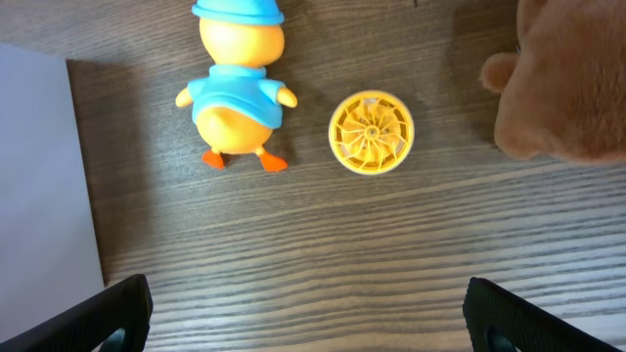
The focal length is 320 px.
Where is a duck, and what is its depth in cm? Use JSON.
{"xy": [238, 99], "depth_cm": 18.4}
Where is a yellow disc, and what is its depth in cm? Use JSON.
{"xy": [373, 127], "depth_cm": 19.0}
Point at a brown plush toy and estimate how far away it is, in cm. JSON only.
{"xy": [559, 81], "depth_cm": 14.6}
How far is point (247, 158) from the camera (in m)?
0.23
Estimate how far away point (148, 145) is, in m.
0.24
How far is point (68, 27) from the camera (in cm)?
24.4
